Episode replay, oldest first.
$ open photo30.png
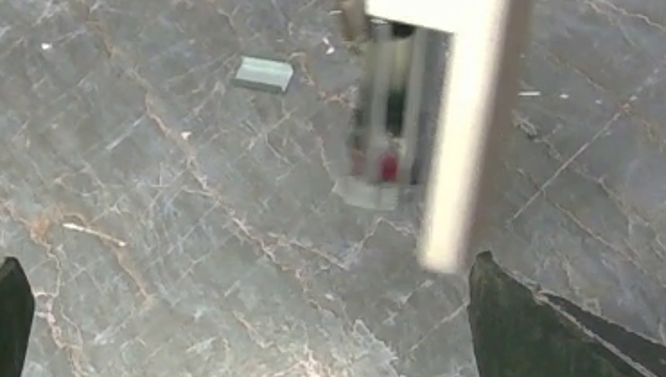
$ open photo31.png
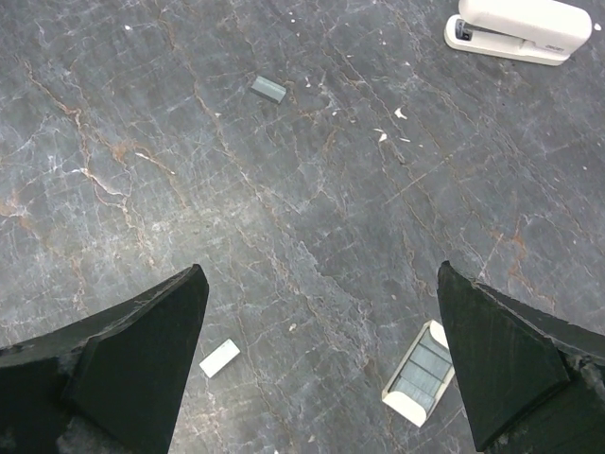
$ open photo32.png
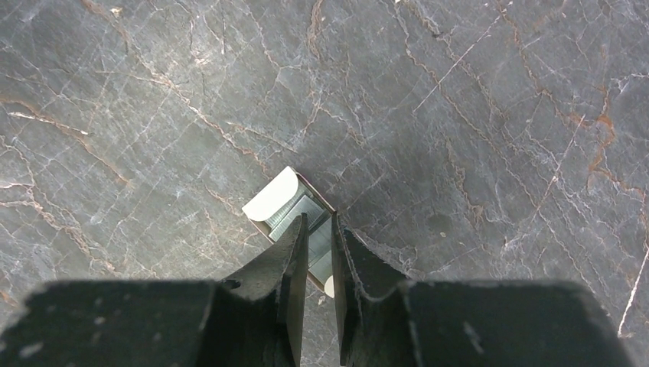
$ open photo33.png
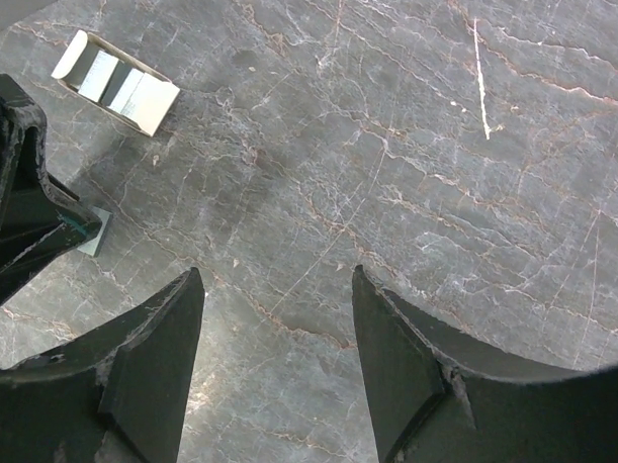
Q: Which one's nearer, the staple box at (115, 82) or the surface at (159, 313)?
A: surface at (159, 313)
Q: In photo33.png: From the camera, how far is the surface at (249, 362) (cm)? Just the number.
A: 24
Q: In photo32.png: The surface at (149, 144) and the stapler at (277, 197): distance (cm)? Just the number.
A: 7
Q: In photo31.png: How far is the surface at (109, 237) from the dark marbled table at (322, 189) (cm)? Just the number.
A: 16
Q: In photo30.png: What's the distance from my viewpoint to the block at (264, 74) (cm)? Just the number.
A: 35
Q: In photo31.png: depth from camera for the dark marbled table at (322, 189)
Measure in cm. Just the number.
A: 30
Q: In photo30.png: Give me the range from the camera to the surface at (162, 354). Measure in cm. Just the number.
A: 30
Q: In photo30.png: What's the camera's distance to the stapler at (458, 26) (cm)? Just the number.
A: 14
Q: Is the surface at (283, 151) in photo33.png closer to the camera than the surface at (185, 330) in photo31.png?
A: no
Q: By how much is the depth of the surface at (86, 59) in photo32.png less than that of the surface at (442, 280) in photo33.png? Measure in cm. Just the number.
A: 10
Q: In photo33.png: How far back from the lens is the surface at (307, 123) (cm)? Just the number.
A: 25
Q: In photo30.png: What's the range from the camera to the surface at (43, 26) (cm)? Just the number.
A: 39
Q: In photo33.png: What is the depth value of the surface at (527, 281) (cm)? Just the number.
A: 25
